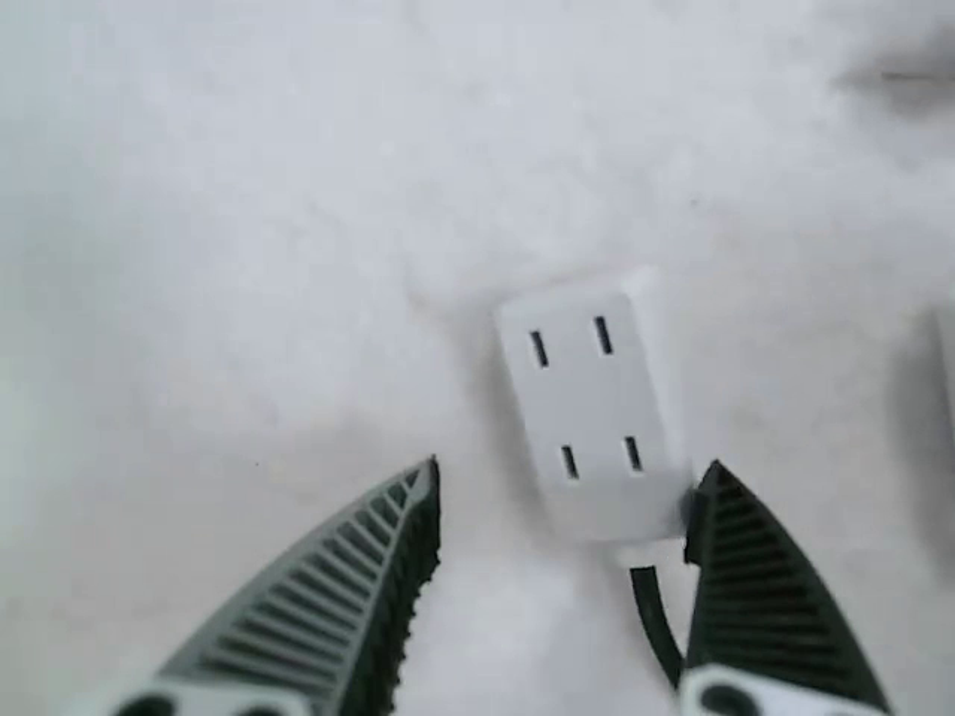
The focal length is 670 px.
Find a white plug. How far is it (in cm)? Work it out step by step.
Pixel: (588, 351)
Edge pixels: (575, 283), (628, 547)
Size in the image = sqrt((628 - 575)^2 + (547 - 283)^2) = 269 px
True size: about 5.2 cm
Distance from the camera = focal length * true size / size in the image = 670 * 5.2 / 269 = 13.0 cm
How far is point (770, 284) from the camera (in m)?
0.134
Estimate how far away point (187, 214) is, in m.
0.146
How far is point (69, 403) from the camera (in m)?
0.156
